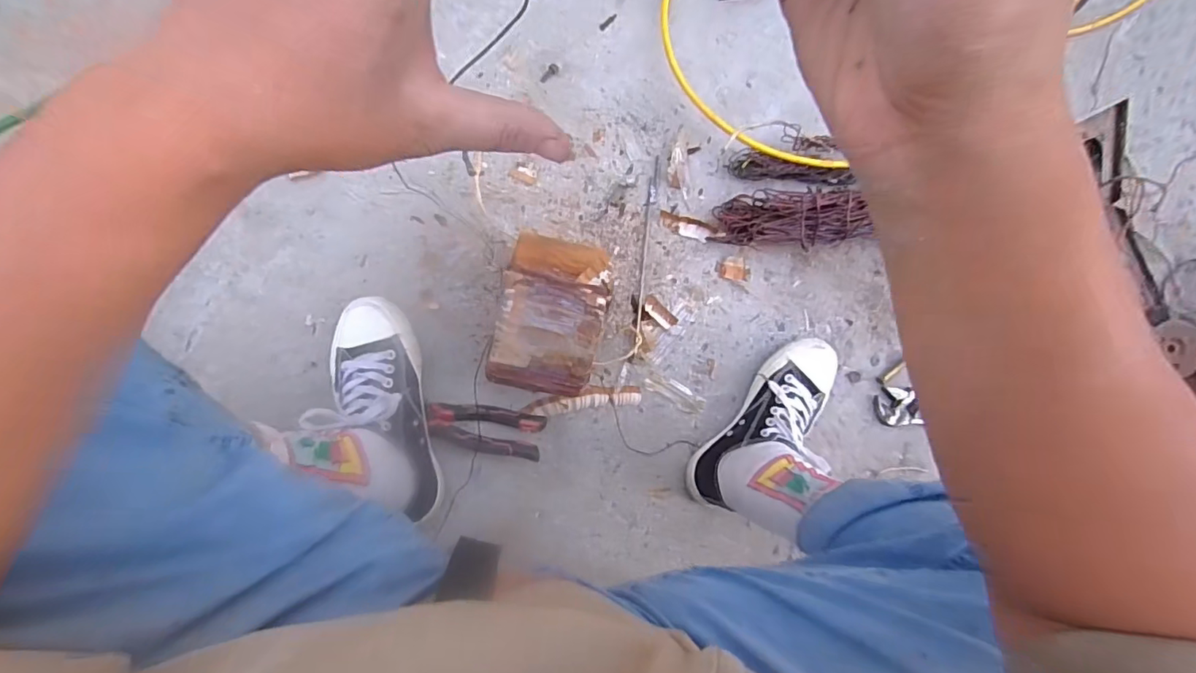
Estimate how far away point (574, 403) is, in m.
0.656
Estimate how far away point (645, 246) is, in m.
0.682
